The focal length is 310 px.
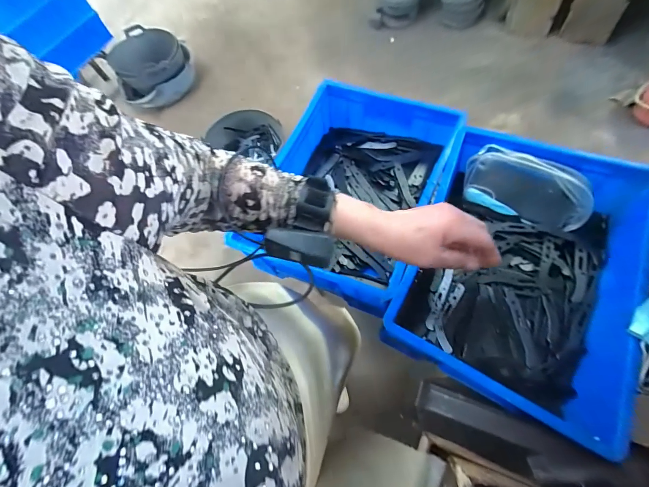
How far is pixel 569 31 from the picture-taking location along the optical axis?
5.069ft

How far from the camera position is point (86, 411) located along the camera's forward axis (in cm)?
11.4

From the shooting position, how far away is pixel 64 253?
11.9 cm

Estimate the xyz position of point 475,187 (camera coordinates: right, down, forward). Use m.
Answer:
(0.284, -0.104, 0.580)

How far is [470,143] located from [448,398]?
0.446 meters

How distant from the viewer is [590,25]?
149.4 centimetres

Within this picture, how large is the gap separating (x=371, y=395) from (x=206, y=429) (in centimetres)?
116.0

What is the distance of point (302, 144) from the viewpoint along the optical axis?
2.169ft

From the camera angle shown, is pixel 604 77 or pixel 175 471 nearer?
pixel 175 471

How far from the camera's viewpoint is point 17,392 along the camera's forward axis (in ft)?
0.326

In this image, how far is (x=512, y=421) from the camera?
0.425 metres

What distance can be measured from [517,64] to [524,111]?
14.50 inches

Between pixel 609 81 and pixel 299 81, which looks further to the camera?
pixel 299 81

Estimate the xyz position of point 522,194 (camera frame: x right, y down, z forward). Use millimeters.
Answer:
(371, -92, 578)

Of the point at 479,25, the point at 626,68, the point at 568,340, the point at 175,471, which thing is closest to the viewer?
the point at 175,471

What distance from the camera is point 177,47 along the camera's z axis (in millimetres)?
1827

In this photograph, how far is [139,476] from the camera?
4.86 inches

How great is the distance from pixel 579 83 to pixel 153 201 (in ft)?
6.851

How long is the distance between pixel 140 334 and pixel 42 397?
0.037 m

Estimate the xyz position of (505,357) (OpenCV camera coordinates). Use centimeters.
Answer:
(27.9, 17.6, 47.7)

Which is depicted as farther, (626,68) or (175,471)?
(626,68)

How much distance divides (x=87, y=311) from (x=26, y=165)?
60mm

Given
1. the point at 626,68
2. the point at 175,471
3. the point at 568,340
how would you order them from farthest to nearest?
the point at 626,68 → the point at 568,340 → the point at 175,471
